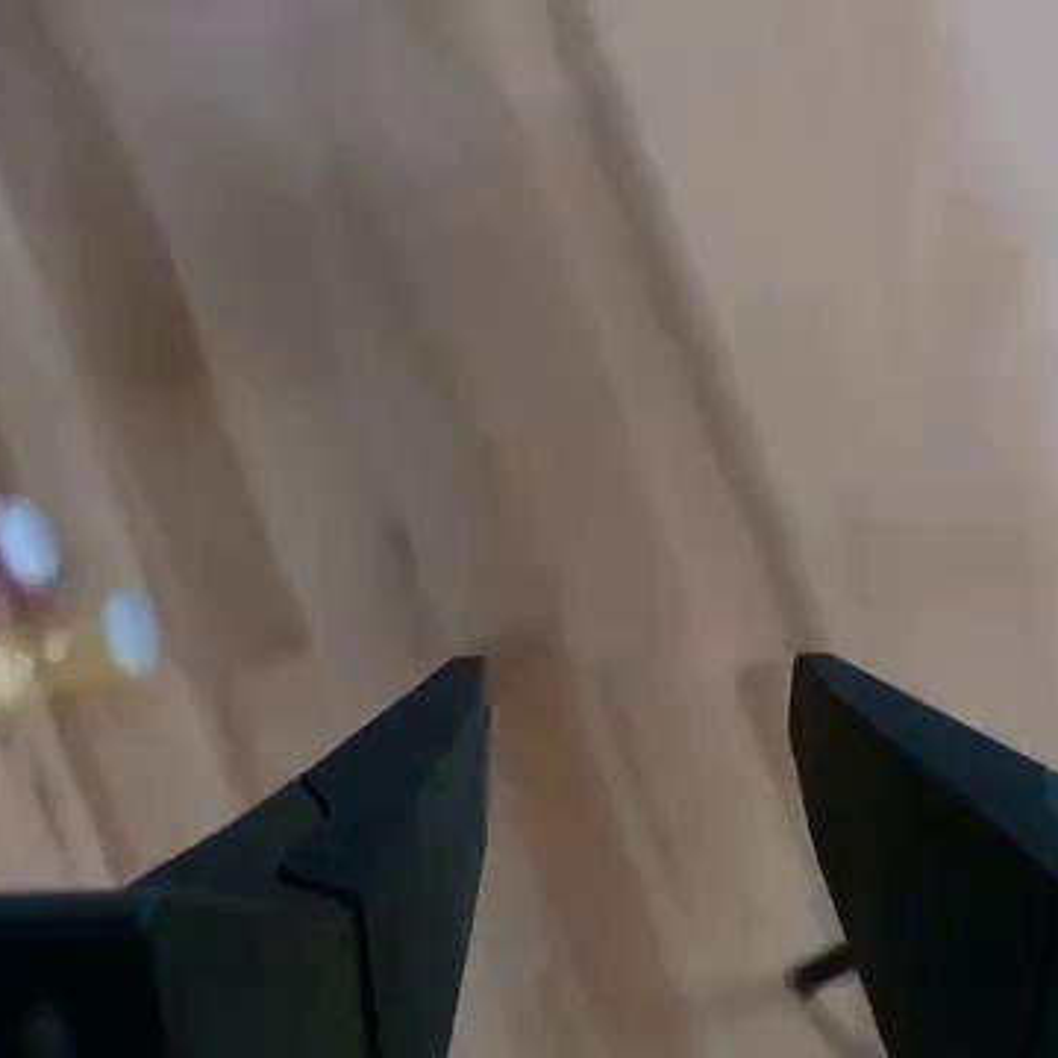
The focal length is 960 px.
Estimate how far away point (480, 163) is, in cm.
34.3
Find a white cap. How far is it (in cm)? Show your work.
Position in the image: (130, 627)
Endpoints: (125, 593), (137, 674)
Size in the image = √((137 - 125)² + (674 - 593)²) = 82 px
True size ≈ 2.7 cm
Distance = focal length × true size / size in the image = 960 × 2.7 / 82 = 31.6 cm
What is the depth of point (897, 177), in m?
0.209
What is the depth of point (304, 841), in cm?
6.4
